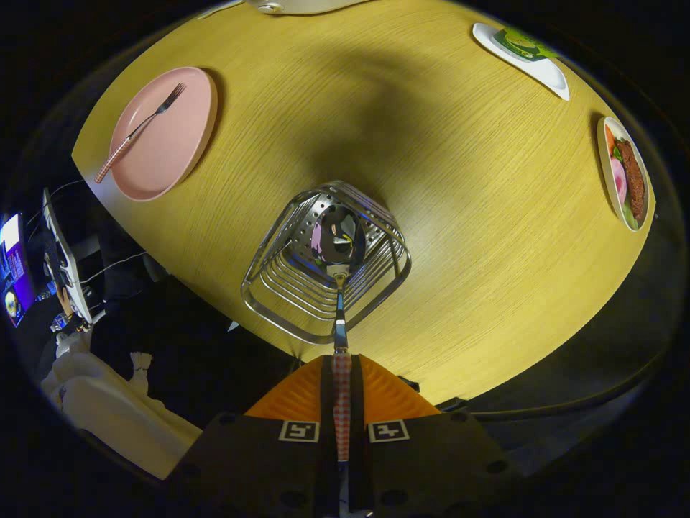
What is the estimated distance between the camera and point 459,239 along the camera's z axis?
20.4 centimetres

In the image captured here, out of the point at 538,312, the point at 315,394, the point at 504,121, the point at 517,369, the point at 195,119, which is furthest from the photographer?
the point at 517,369

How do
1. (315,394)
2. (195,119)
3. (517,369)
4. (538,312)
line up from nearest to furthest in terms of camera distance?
(315,394) < (195,119) < (538,312) < (517,369)

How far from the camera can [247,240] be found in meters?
0.232

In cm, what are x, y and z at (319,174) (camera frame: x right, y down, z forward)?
(-2.3, -8.6, 19.7)

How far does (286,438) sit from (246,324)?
261 millimetres

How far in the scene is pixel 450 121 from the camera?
0.518 feet

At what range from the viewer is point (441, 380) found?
30.0 cm

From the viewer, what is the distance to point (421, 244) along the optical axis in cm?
21.2

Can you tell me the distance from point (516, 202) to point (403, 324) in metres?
0.196

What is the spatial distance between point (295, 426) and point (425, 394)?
361 mm

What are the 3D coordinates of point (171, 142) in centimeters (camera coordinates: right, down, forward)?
(-19.9, -15.7, 18.3)

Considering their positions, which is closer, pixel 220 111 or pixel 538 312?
pixel 220 111

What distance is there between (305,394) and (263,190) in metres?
0.197

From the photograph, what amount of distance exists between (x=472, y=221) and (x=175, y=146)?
1.078ft

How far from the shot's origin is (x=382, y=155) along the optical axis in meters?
0.182

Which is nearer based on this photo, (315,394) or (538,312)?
(315,394)

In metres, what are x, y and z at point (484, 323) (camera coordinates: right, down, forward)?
(0.171, 0.088, 0.243)

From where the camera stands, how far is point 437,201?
192 millimetres

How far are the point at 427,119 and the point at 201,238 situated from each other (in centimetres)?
27.1

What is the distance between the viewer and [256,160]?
196 mm

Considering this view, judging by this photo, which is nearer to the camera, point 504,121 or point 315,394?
point 315,394

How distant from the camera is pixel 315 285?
237 mm
